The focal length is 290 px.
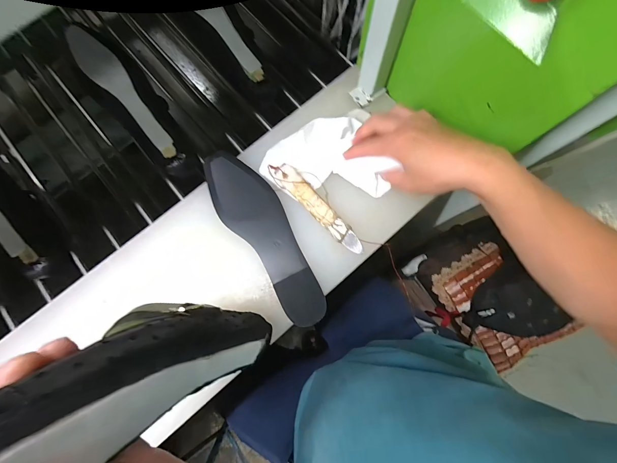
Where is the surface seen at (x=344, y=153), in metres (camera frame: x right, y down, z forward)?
(0.051, -0.113, 0.416)

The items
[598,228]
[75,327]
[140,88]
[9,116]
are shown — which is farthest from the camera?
[9,116]

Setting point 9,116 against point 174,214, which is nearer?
point 174,214

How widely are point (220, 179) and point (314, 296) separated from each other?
0.705ft

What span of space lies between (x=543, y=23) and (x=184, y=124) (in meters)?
0.754

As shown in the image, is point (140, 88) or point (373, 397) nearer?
point (373, 397)

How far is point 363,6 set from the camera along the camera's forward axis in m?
0.397

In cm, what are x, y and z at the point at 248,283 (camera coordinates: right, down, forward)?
(-8.2, 7.1, 39.2)

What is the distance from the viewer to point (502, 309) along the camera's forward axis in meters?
0.542

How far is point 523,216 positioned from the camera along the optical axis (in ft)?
0.918

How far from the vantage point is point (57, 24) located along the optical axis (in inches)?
32.43

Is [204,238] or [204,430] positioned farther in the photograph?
[204,430]

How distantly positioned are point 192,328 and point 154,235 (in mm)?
231

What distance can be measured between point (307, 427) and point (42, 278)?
45.8cm

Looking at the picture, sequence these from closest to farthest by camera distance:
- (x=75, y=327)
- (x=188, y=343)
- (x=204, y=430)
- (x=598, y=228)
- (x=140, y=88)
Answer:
(x=188, y=343) → (x=598, y=228) → (x=75, y=327) → (x=140, y=88) → (x=204, y=430)

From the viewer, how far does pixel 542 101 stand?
0.917 feet

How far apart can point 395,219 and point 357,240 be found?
0.221 feet

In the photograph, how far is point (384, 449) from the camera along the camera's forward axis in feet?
0.785

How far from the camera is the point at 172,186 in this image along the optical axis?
485 millimetres

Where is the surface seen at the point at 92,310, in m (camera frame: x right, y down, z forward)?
(-0.290, 0.106, 0.387)

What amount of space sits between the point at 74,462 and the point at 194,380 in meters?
0.085

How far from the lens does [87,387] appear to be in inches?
5.78

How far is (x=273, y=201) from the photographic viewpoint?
1.362 feet
